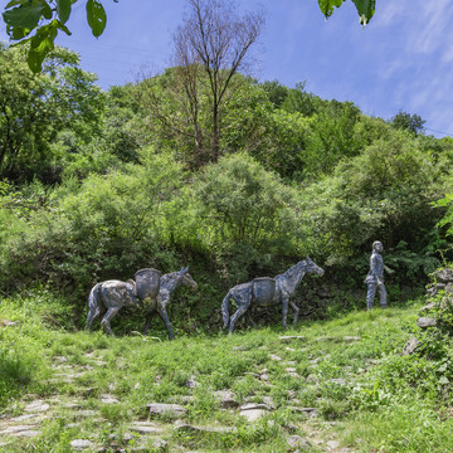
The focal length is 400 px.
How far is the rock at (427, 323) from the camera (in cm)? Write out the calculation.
Edge pixels: (416, 322), (436, 323)
Real span ≈ 28.6 cm
Span in the image = √((436 − 416)² + (323 − 322)²) = 20 px
Depth = focal length × real span / span in the image = 400 × 28.6 / 20 = 572.0 cm
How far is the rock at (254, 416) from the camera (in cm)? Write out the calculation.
Edge pixels: (239, 414), (266, 411)
Real span ≈ 30.1 cm
Span in the image = √((266 − 239)² + (414 − 411)²) = 27 px
Depth = focal length × real span / span in the image = 400 × 30.1 / 27 = 445.9 cm
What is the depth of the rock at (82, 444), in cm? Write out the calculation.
Edge pixels: (70, 444), (91, 444)
Real span ≈ 19.4 cm
Span in the image = 91 − 70 = 21 px
Depth = focal length × real span / span in the image = 400 × 19.4 / 21 = 369.5 cm
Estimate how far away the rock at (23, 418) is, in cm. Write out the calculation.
Edge pixels: (9, 419), (40, 416)
Real span ≈ 32.1 cm
Span in the image = √((40 − 9)² + (419 − 416)²) = 31 px
Depth = focal length × real span / span in the image = 400 × 32.1 / 31 = 414.2 cm
